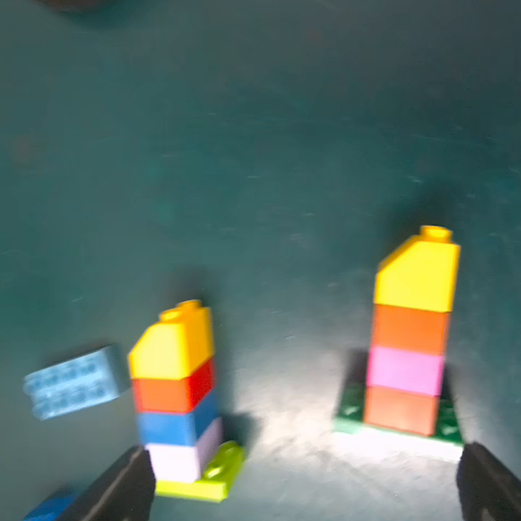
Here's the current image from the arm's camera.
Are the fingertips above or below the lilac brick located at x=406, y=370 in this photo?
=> below
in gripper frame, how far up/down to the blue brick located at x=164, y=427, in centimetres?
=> 8.1 cm down
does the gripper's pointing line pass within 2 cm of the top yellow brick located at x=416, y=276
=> no
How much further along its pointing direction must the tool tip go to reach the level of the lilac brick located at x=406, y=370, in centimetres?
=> 6.9 cm
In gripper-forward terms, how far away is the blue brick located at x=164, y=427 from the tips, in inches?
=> 3.2 in
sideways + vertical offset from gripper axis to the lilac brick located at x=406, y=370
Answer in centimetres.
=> 5.0 cm to the right; 3.0 cm down
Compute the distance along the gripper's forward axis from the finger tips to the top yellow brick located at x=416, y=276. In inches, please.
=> 3.1 in
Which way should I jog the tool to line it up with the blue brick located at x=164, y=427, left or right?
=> left
